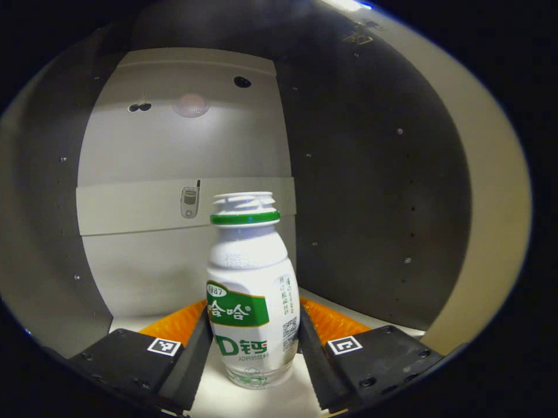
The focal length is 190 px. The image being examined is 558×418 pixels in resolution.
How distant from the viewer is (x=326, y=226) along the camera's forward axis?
0.284 m

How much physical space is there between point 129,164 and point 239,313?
0.811 ft

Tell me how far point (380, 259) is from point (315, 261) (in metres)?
0.125

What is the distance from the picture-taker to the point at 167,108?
21.1 centimetres

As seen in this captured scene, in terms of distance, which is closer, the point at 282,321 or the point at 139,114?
the point at 282,321

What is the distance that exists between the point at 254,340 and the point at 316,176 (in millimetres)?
264

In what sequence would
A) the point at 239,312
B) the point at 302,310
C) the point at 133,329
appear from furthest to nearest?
the point at 133,329
the point at 302,310
the point at 239,312

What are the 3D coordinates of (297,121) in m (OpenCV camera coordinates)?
(0.038, -0.181, 0.303)

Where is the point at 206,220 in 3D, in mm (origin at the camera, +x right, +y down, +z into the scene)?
(-101, 19, 245)

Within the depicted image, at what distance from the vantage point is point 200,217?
24.0cm

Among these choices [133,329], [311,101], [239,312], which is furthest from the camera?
[311,101]

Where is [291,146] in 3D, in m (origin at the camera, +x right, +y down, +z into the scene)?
(0.026, -0.131, 0.328)

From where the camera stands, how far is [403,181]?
17.2cm

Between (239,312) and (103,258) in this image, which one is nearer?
(239,312)

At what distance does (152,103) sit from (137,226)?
0.218 meters

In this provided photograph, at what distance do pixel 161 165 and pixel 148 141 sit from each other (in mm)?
48

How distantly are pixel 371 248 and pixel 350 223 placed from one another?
0.162 ft

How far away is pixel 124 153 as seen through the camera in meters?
0.180

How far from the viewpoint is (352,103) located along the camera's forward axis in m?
0.204

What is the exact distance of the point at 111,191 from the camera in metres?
0.170

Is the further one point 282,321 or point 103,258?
point 103,258

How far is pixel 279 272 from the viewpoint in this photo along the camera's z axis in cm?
9.1

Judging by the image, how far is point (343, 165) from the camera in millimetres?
243
